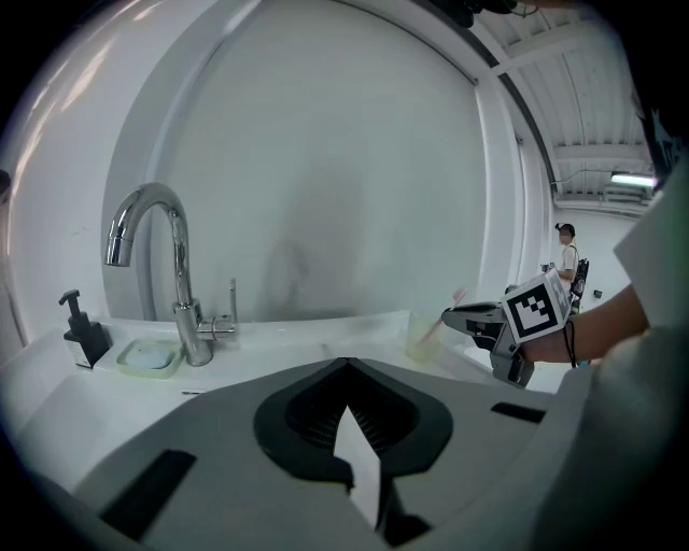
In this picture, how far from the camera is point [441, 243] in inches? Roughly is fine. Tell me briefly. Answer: I'd say 27 inches.
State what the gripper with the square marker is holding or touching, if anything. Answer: It appears to be touching or holding a thin pink stick-like item, possibly a toothbrush, that is in the cup.
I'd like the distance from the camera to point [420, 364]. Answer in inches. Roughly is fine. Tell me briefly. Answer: Somewhere near 12 inches.
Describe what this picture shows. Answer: A fisheye view of a white sink area with a chrome faucet, a dark pump bottle and a soap dish, while a gripper with a square black-and-white marker reaches toward a cup at the right and a person stands in the background.
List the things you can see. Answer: Faucet, pump bottle, soap dish, cup, pink stick-like item, grippers, marker, arm, person
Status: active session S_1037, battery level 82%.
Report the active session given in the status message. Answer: The active session is S_1037.
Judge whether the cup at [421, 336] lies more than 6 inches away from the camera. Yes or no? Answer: Yes
